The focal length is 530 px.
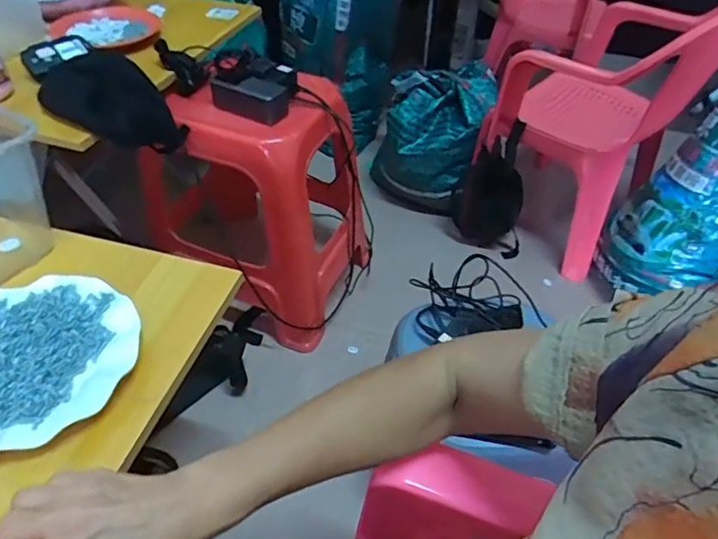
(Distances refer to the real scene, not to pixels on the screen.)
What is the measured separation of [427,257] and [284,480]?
89.8cm

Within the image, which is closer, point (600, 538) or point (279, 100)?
point (600, 538)

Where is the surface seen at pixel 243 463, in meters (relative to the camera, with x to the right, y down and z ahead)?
(-0.083, 0.138, 0.377)

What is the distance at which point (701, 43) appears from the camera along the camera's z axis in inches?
31.50

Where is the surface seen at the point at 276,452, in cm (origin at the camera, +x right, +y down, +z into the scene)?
(-6.0, 13.3, 38.2)

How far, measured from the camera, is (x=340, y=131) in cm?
91.9

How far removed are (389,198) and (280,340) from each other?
49.4 centimetres

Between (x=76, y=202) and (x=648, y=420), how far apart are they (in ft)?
3.639

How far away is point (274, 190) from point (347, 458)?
0.578m

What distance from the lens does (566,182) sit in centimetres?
115.5

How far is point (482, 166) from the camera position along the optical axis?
121.8 centimetres

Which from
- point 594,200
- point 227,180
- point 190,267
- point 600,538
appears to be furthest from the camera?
point 594,200

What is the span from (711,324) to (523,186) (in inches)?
41.33

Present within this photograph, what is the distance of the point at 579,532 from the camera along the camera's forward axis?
0.266 m

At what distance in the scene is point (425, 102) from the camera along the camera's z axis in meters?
1.228

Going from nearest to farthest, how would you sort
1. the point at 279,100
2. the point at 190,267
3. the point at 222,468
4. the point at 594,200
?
1. the point at 222,468
2. the point at 190,267
3. the point at 279,100
4. the point at 594,200

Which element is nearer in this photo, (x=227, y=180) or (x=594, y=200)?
(x=227, y=180)

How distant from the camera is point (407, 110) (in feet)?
4.006

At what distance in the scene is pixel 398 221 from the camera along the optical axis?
130.2 centimetres

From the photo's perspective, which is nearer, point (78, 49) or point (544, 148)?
point (78, 49)

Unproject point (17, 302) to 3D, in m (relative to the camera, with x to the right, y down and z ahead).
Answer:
(-0.330, 0.032, 0.509)

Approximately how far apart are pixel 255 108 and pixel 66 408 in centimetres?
55.2

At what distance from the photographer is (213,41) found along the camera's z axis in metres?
1.091
